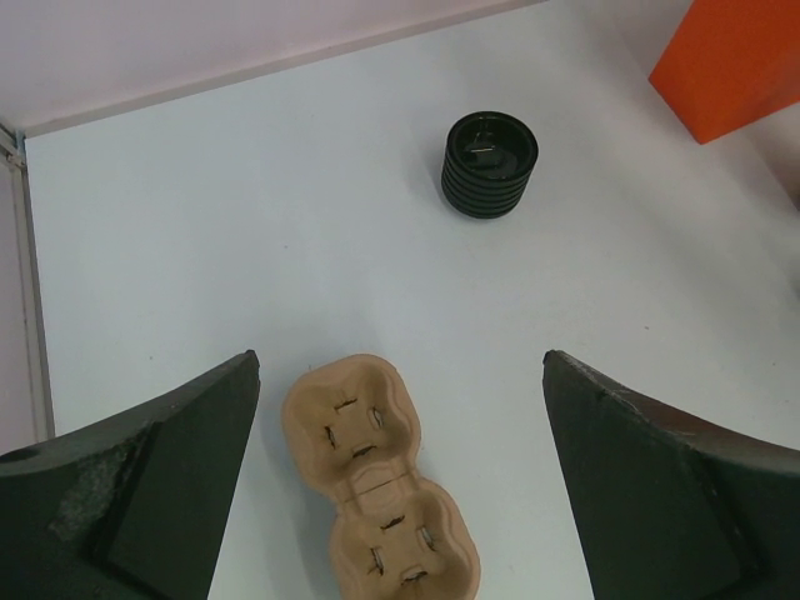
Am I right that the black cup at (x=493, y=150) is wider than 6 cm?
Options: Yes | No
Yes
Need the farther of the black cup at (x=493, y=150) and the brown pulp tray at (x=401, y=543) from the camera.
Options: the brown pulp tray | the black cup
the black cup
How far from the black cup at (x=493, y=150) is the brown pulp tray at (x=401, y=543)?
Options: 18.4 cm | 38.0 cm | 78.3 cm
38.0 cm
